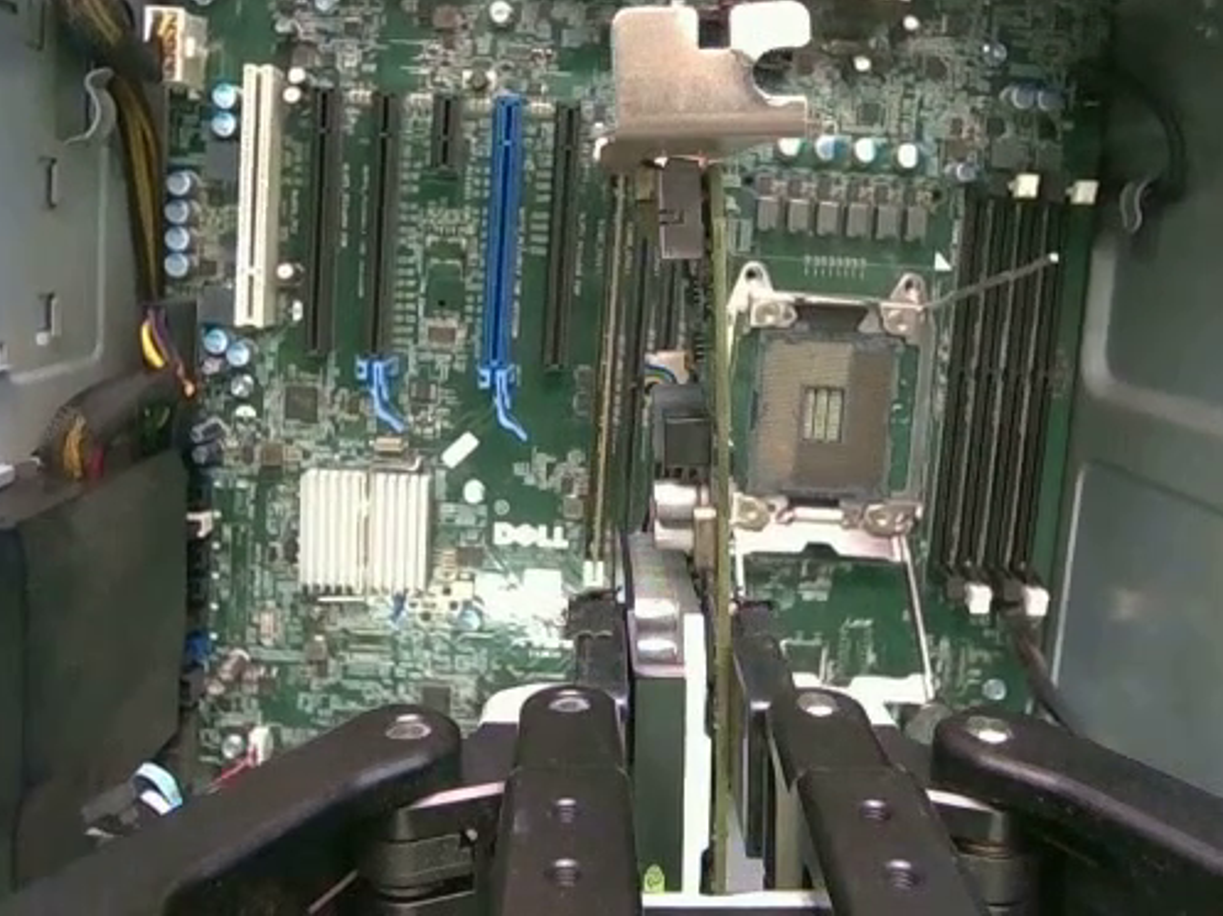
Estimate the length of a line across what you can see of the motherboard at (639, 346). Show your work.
Real size ≈ 30.5 cm
Opposite edges: (202, 360), (1075, 334)
Size in the image = sqrt((1075 - 202)^2 + (360 - 334)^2) = 873 px
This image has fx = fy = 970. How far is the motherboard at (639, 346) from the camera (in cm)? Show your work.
Depth = focal length * real size / size in the image = 970 * 30.5 / 873 = 33.9 cm
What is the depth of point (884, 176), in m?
0.335
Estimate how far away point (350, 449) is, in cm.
33.7
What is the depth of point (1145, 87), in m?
0.315
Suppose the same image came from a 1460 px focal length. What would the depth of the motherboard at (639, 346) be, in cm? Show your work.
Depth = focal length * real size / size in the image = 1460 * 30.5 / 873 = 51.0 cm
